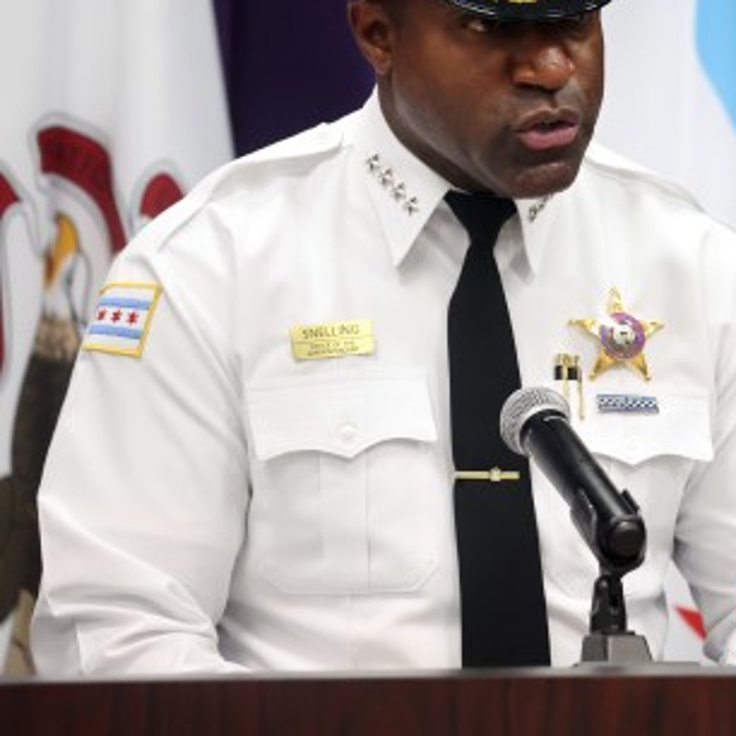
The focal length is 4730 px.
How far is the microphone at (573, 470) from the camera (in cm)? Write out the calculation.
Opposite edges: (514, 391), (638, 566)
Real span parallel to the image plane ≈ 15.3 cm
Span in pixels = √((638 - 514)² + (566 - 391)²) = 214 px
Distance = focal length · real span / span in pixels = 4730 · 15.3 / 214 = 338.2 cm
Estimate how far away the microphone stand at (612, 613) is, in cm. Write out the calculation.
Opposite edges: (614, 572), (615, 666)
Real span parallel to the image plane ≈ 6.7 cm
Span in pixels = √((615 - 614)² + (666 - 572)²) = 94 px
Distance = focal length · real span / span in pixels = 4730 · 6.7 / 94 = 337.1 cm
